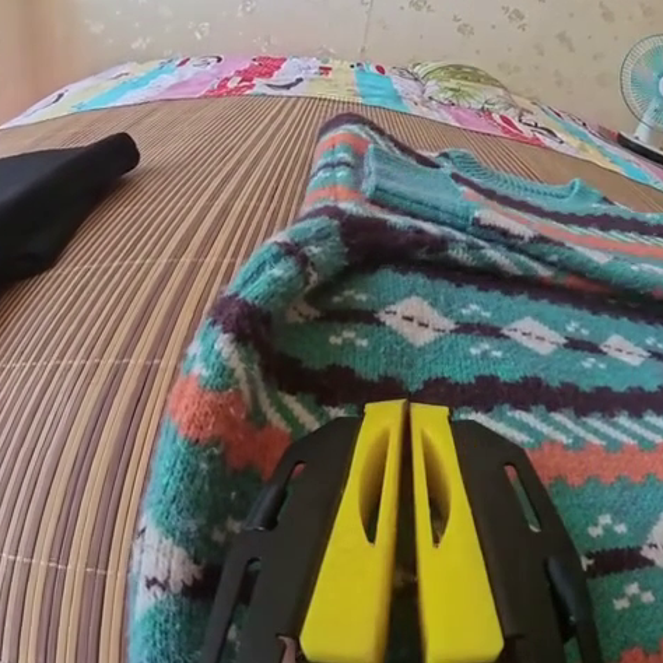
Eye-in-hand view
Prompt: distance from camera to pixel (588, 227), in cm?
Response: 39

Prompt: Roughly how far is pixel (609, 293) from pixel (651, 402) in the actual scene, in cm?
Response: 13

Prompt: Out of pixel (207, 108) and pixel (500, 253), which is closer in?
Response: pixel (500, 253)

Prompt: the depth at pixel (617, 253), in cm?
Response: 33

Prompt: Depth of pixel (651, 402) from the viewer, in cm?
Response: 21

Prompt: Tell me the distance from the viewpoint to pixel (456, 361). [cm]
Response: 23

